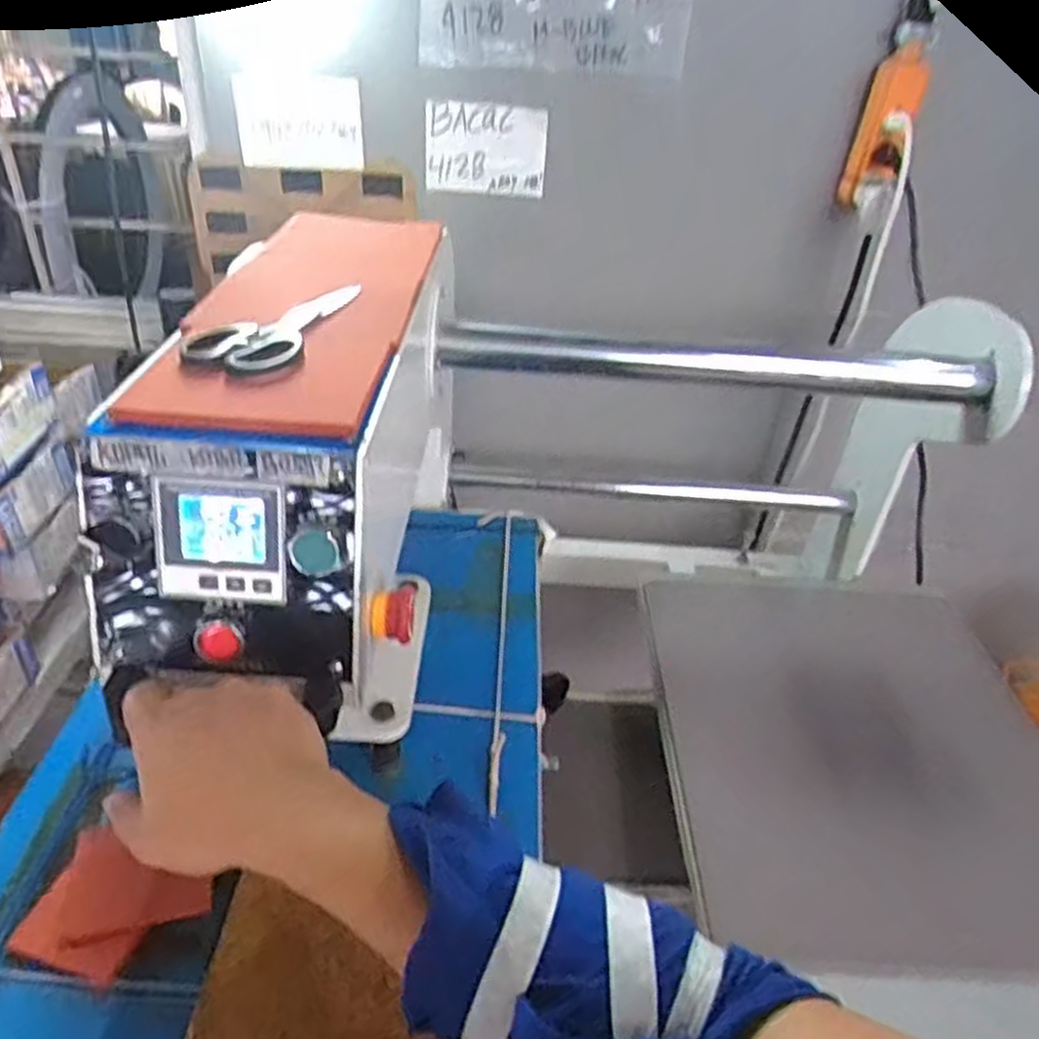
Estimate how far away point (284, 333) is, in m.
0.506
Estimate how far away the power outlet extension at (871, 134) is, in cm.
90.3
